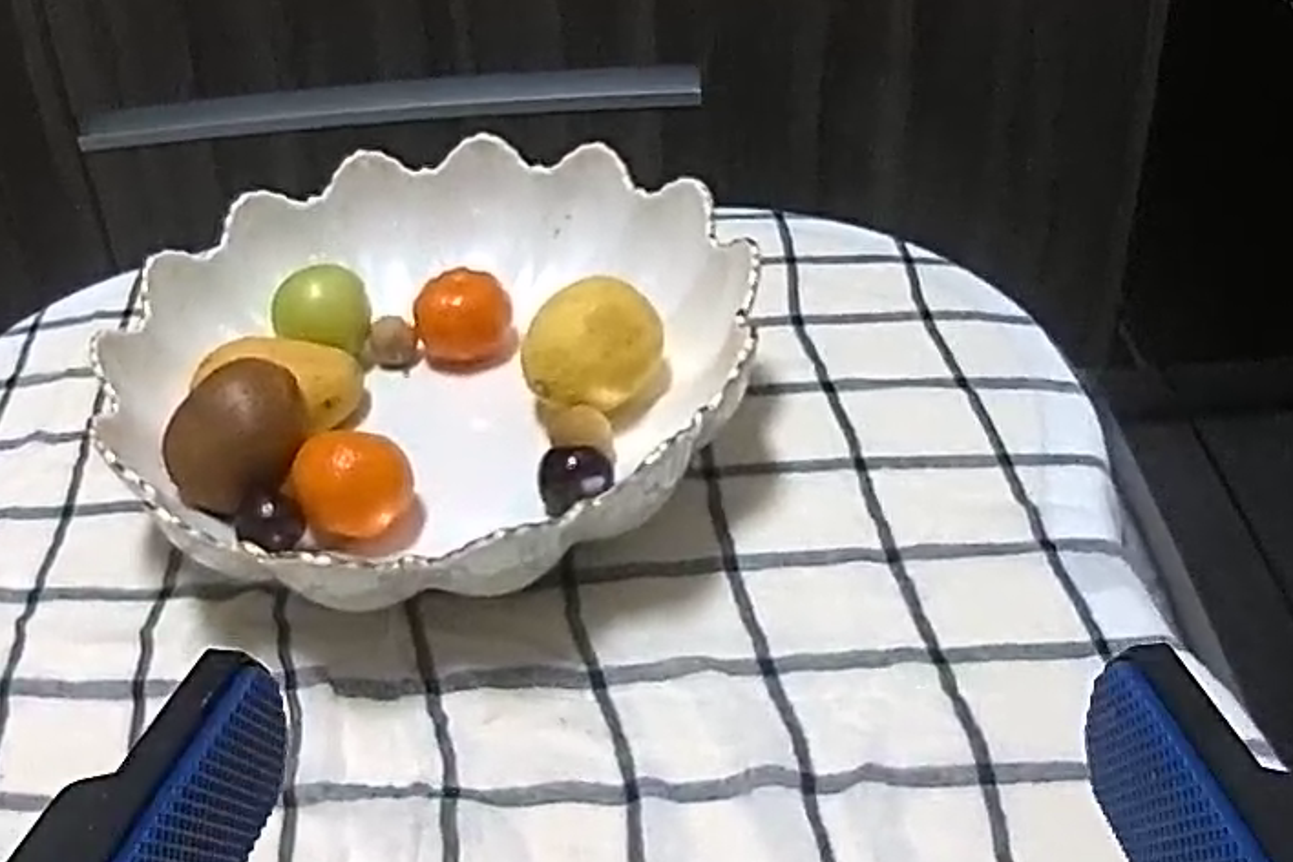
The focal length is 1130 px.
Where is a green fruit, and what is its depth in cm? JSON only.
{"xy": [316, 304], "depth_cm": 49.5}
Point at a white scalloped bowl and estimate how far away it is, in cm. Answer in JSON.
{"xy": [499, 214], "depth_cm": 56.6}
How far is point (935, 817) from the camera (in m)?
0.329
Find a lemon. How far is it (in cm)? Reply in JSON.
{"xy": [599, 336], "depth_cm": 45.6}
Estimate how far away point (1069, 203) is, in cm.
102.8
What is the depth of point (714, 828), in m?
0.330
